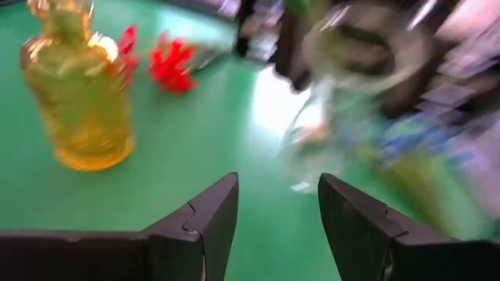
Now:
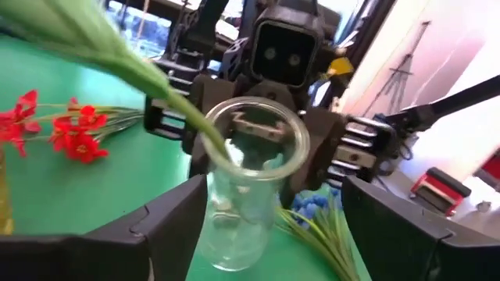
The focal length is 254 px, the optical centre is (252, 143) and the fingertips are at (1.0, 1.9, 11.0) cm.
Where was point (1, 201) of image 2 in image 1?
[125, 116]
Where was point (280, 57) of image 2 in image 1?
out of view
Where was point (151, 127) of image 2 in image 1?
[242, 52]
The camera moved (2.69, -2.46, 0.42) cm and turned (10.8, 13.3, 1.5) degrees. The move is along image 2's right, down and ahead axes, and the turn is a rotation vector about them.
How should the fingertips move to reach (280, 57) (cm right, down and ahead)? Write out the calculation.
Match in image 1: out of view, so can't triangulate
Depth ≈ 18.4 cm
Right of the camera = (x - centre x) · depth / focal length = (280 - 252) · 18.4 / 254 = 2.0 cm
Down from the camera = (y - centre y) · depth / focal length = (57 - 143) · 18.4 / 254 = -6.2 cm
From the fingertips = (right, down, depth) - fingertips = (2.0, -6.2, 18.4) - (1.0, 1.9, 11.0) = (1.0, -8.1, 7.4) cm
Between the fingers? no
